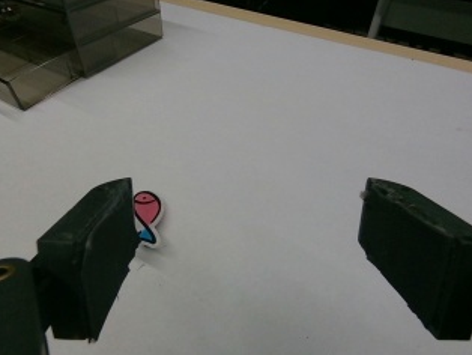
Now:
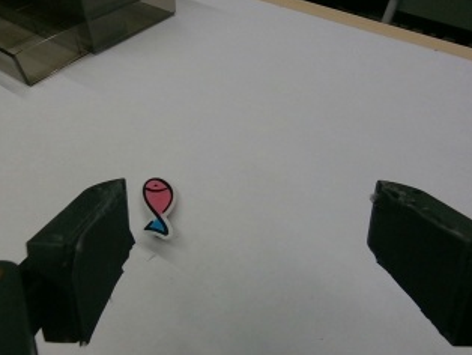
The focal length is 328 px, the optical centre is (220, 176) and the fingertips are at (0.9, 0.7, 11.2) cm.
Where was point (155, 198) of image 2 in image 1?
[143, 210]
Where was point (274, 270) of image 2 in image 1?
[260, 272]
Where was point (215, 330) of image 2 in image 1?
[202, 333]
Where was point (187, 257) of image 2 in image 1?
[175, 265]
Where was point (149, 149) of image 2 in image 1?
[138, 164]
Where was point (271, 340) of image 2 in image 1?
[257, 341]
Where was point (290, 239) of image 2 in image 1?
[277, 243]
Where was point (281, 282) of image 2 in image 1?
[268, 284]
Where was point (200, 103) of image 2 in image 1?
[188, 118]
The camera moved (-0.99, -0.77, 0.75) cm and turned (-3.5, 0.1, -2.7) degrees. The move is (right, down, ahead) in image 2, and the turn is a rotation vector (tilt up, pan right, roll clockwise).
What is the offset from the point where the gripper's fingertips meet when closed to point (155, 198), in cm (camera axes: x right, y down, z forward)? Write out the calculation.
Same point in image 1: (143, 210)
Lens distortion: small
With the camera's turn undone = (143, 210) rotated by (3.5, -0.1, 2.7) degrees = (142, 186)
Shift in x = 142 - 155 = -13 px
Pixels from centre = 142 - 220 = -78 px
Depth = (focal length * move right - pixels from centre * move ahead) / shift = (328 * (-0.99) - (-78) * 0.75) / (-13) = (-324.72 - (-58.5)) / (-13) = -266.22 / (-13) = 20.5 cm
Right of the camera = (x - centre x) * depth / focal length = (155 - 220) * 20.5 / 328 = -4.1 cm
Down from the camera = (y - centre y) * depth / focal length = (198 - 176) * 20.5 / 328 = 1.4 cm
Offset = (right, down, depth) - fingertips = (-4.1, 1.4, 20.5) - (0.9, 0.7, 11.2) = (-5.0, 0.7, 9.3) cm
Between the fingers? no
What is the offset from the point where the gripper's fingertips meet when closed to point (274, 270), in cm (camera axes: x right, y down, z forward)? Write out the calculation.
Same point in image 1: (260, 272)
Lens distortion: small
With the camera's turn undone = (260, 272) rotated by (3.5, -0.1, 2.7) degrees = (255, 252)
Shift in x = 255 - 274 = -19 px
Pixels from centre = 255 - 220 = 35 px
Depth = (focal length * move right - pixels from centre * move ahead) / shift = (328 * (-0.99) - 35 * 0.75) / (-19) = (-324.72 - 26.25) / (-19) = -350.97 / (-19) = 18.5 cm
Right of the camera = (x - centre x) * depth / focal length = (274 - 220) * 18.5 / 328 = 3.0 cm
Down from the camera = (y - centre y) * depth / focal length = (270 - 176) * 18.5 / 328 = 5.3 cm
Offset = (right, down, depth) - fingertips = (3.0, 5.3, 18.5) - (0.9, 0.7, 11.2) = (2.1, 4.6, 7.3) cm
Between the fingers? no
